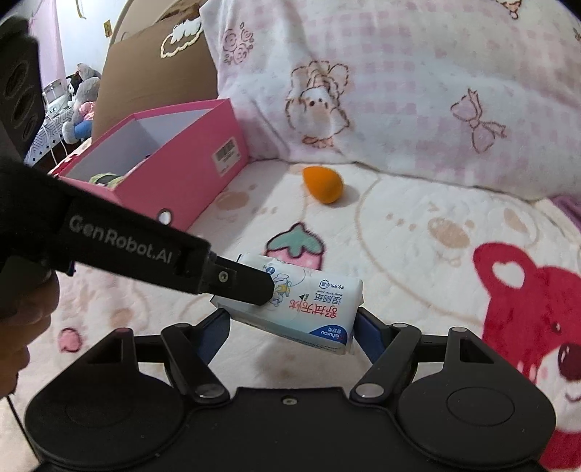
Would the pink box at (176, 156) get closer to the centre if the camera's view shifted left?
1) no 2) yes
2
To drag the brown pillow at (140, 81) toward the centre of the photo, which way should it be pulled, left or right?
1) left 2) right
2
